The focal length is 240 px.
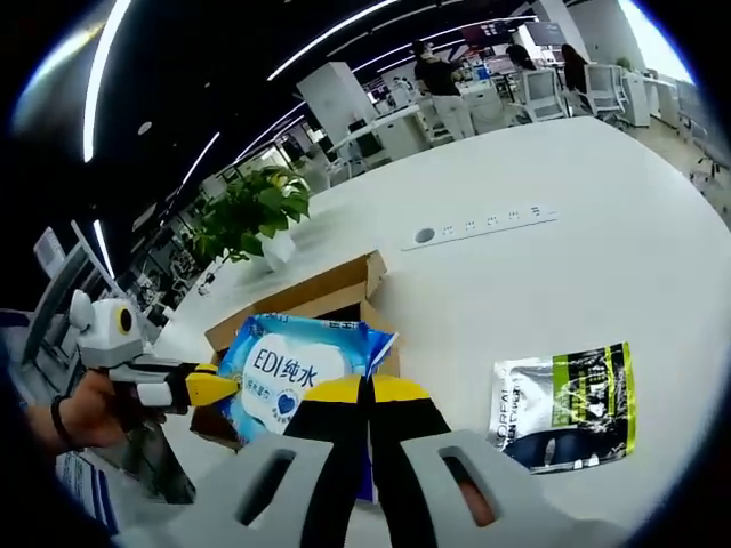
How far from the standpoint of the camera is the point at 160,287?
3923 mm

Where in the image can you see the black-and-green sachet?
(567, 407)

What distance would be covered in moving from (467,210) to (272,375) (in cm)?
42.6

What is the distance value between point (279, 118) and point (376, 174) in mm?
5708

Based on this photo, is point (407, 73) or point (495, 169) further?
point (407, 73)

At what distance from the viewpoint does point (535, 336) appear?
0.675 feet

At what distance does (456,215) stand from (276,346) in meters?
0.40

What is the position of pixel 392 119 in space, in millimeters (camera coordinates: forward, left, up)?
(2592, -321, 1888)

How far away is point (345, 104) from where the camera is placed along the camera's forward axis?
172.05 inches

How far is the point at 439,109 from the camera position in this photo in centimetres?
204.2

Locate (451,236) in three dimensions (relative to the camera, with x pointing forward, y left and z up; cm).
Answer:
(39.7, -14.7, 5.7)

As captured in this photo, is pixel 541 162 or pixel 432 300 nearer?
pixel 432 300

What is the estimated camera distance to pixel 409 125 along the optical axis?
2.61 metres

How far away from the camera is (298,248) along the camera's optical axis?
725 mm

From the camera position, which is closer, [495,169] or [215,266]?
[495,169]

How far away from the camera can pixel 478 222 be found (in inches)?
15.34

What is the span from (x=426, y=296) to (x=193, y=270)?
5.91 meters

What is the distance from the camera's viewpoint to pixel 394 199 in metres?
0.63
